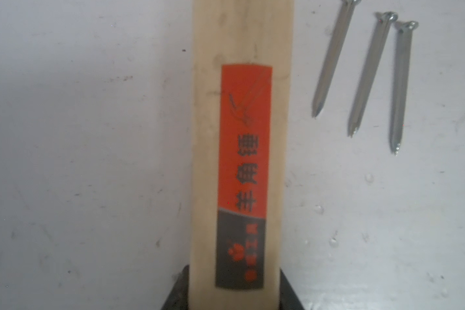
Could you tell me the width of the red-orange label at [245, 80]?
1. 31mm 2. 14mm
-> 2.
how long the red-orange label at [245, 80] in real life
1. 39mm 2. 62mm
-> 2.
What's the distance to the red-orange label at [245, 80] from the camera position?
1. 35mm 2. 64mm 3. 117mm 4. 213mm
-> 2.
